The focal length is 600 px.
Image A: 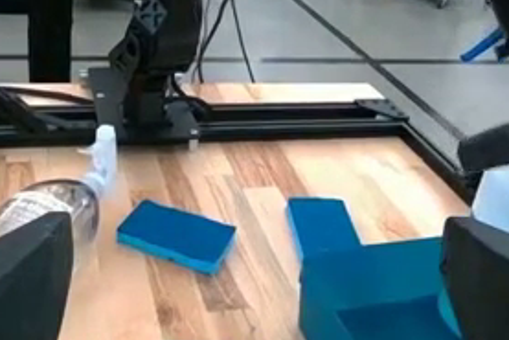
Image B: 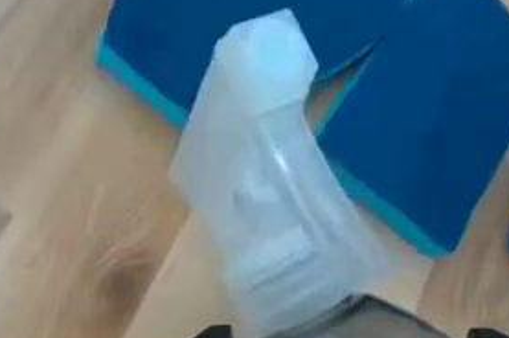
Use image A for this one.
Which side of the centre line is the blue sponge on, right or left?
Left
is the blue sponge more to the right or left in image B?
Right
